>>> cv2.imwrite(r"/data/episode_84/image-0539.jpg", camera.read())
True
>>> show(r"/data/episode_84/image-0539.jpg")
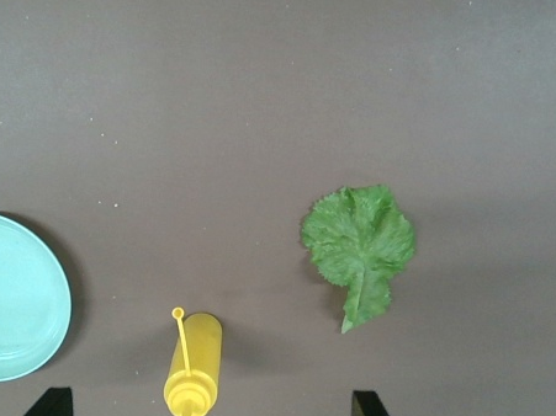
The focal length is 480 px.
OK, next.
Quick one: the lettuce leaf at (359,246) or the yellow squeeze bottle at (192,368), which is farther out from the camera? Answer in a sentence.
When the yellow squeeze bottle at (192,368) and the lettuce leaf at (359,246) are compared by camera distance, the farther is the lettuce leaf.
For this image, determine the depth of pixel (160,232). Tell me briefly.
Pixel (160,232) appears at a camera distance of 52.6 centimeters.
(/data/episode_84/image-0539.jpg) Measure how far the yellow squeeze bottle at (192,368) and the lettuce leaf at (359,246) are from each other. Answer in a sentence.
The lettuce leaf at (359,246) lies at a distance from the yellow squeeze bottle at (192,368) of about 22.7 centimeters.
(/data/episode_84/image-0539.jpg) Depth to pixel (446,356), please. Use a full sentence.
The distance between the camera and pixel (446,356) comes out to 57.5 centimeters.
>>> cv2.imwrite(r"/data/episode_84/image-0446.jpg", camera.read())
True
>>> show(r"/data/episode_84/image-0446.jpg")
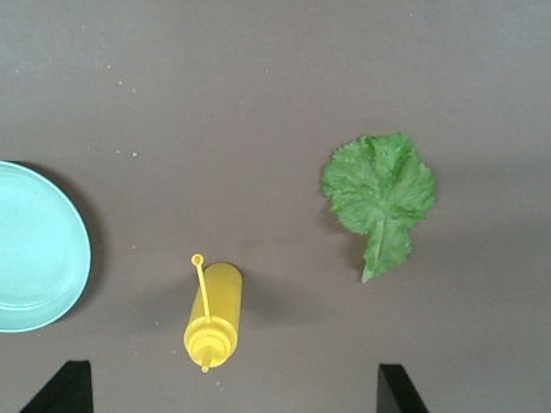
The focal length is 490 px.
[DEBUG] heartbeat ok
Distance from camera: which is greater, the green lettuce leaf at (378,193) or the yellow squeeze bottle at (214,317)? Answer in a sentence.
Comparing the green lettuce leaf at (378,193) with the yellow squeeze bottle at (214,317), the object at greater depth is the green lettuce leaf.
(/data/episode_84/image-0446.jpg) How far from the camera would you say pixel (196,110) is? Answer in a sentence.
The estimated depth of pixel (196,110) from the camera is 52.5 centimeters.
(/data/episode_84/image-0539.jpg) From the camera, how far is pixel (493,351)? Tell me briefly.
Pixel (493,351) appears at a camera distance of 57.8 centimeters.
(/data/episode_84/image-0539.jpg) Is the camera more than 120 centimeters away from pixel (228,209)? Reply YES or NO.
NO
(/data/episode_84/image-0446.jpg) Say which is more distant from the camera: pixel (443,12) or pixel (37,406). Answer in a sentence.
Between pixel (37,406) and pixel (443,12), the one that lies farther from the camera is pixel (443,12).
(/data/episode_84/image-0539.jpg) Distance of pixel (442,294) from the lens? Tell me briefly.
The camera depth at pixel (442,294) is 56.2 centimeters.
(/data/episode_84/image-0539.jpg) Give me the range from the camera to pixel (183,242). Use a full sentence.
The distance between the camera and pixel (183,242) comes out to 53.0 centimeters.
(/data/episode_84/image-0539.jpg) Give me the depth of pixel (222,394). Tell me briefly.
The camera depth at pixel (222,394) is 56.4 centimeters.
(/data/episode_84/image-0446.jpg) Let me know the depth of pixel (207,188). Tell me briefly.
Looking through the camera, pixel (207,188) is about 54.6 centimeters away.
